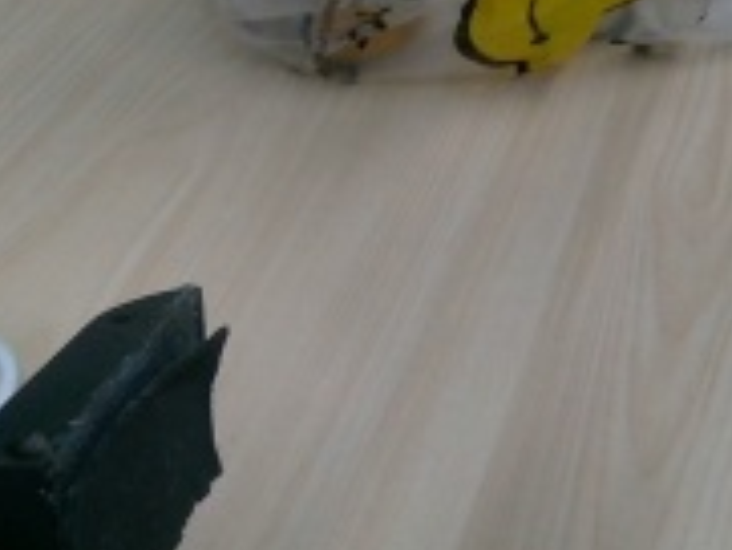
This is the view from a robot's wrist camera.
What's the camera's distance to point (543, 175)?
0.279 meters.
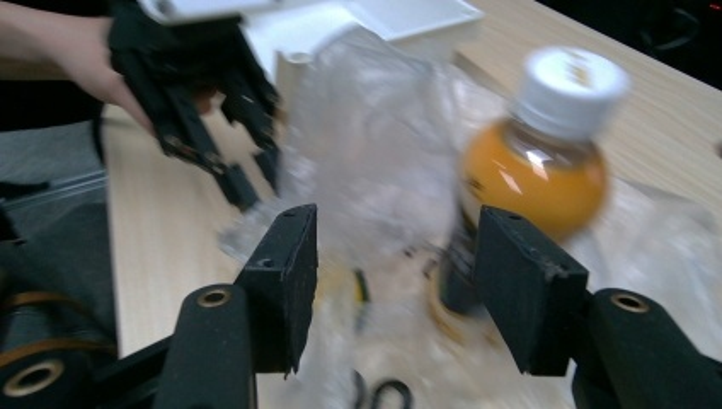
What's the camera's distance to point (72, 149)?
1.307 meters.
